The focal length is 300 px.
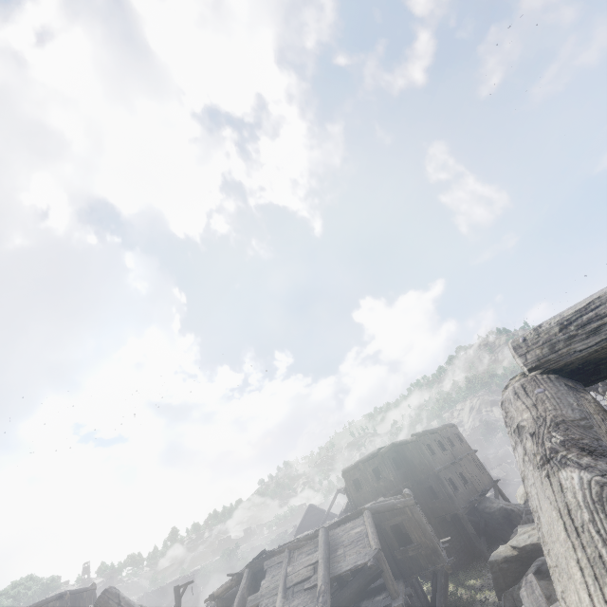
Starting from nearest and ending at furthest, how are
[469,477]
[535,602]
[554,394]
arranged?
1. [554,394]
2. [535,602]
3. [469,477]

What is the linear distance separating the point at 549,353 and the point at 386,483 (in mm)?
26436

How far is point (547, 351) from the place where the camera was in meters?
1.84

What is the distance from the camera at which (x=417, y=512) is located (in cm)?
1503

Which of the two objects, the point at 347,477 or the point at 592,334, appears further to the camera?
the point at 347,477

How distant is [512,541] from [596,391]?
11.8 metres

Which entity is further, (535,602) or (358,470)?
(358,470)

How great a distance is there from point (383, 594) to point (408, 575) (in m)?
1.54

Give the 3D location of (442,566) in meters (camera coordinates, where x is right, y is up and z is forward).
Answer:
(6.32, -11.98, 13.81)

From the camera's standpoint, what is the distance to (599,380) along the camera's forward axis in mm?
1779

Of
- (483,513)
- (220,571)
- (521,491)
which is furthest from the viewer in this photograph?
(220,571)

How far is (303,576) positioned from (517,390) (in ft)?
54.4

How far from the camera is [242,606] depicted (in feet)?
45.8

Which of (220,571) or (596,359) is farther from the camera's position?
(220,571)

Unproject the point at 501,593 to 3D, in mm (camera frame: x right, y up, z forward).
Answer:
(9488, -13903, 14562)

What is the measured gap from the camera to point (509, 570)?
14.5 meters

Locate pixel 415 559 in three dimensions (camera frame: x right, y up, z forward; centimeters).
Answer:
(529, -1203, 1428)

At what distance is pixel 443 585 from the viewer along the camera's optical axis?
1352 cm

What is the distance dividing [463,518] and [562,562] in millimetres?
27358

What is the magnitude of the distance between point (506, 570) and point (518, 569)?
1.63ft

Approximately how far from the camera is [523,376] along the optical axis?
2.16 metres

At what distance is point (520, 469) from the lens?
4.81ft

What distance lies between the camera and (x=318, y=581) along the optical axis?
1255 cm
